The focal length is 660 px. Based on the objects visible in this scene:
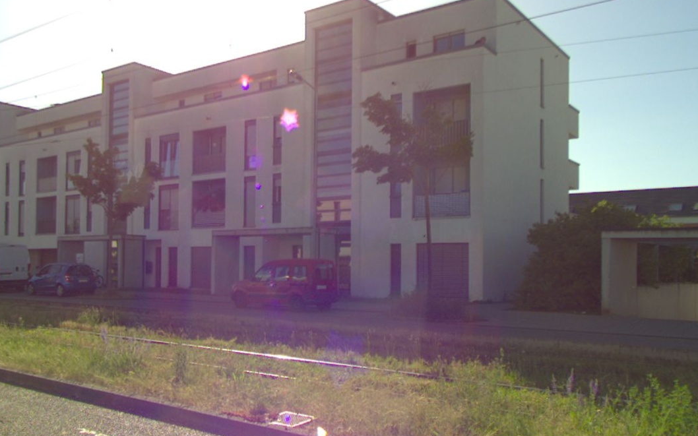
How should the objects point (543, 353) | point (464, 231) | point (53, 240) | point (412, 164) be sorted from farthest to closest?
point (53, 240) → point (464, 231) → point (412, 164) → point (543, 353)

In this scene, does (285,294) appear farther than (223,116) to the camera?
No

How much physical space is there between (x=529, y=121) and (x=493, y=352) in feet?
70.8

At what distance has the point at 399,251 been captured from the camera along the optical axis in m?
28.3

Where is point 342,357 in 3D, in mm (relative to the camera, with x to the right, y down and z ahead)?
(-119, 2165, 10483)

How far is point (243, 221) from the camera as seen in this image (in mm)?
33043

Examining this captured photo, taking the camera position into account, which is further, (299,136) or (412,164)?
(299,136)

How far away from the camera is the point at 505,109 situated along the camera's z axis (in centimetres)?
2879

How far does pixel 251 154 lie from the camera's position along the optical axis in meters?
33.2

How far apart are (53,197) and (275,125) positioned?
19162mm

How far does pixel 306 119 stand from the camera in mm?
31103

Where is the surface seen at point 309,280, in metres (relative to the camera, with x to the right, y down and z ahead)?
(-1.32, 1.96, 21.31)

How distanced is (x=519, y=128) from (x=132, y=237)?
21.9m

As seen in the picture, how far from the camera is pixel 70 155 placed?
4141 cm

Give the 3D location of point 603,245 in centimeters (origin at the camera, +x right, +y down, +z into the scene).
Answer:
(830, 92, 2307)

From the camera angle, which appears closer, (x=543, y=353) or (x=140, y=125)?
(x=543, y=353)

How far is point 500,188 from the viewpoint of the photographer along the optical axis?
28.1m

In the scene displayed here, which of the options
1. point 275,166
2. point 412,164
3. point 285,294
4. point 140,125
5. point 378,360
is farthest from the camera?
point 140,125

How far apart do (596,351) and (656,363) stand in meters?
1.32

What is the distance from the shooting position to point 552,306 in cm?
2257

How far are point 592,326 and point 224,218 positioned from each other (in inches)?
799

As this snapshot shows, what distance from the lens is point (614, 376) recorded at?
30.9ft

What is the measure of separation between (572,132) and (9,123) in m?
38.7
